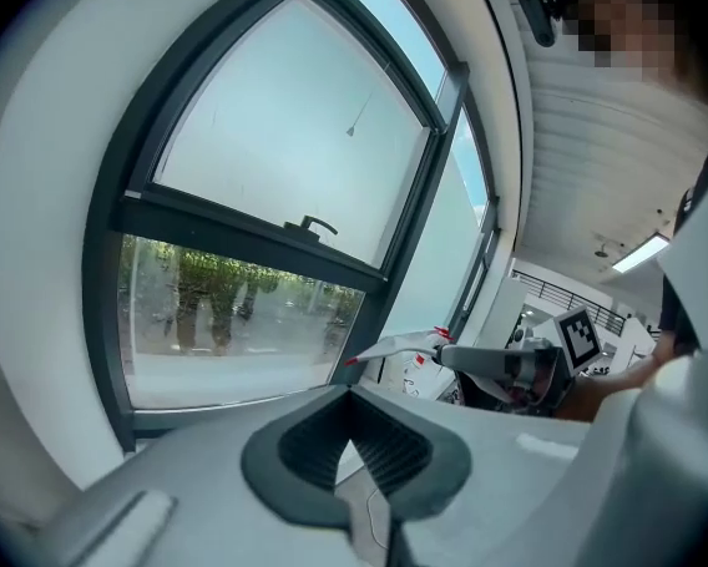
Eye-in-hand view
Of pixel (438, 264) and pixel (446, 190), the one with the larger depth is pixel (438, 264).
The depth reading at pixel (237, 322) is 516 millimeters.
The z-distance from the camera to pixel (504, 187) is 1715 millimeters.
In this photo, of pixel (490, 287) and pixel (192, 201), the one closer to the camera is pixel (192, 201).
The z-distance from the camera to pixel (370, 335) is 840 millimeters.
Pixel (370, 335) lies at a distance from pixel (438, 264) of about 876 millimeters.
